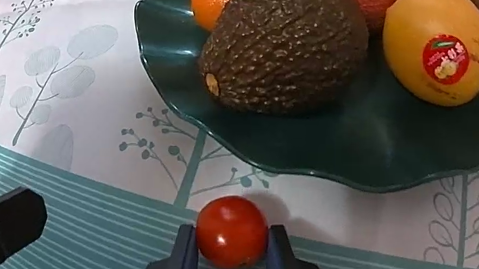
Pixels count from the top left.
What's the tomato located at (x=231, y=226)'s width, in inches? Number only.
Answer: 1.0
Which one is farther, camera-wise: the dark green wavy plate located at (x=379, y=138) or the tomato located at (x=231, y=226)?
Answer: dark green wavy plate
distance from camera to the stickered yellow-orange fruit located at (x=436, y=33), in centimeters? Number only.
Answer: 10.7
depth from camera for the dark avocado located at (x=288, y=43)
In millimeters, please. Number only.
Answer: 108
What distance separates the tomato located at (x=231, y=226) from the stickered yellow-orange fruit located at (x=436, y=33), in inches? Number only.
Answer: 4.3
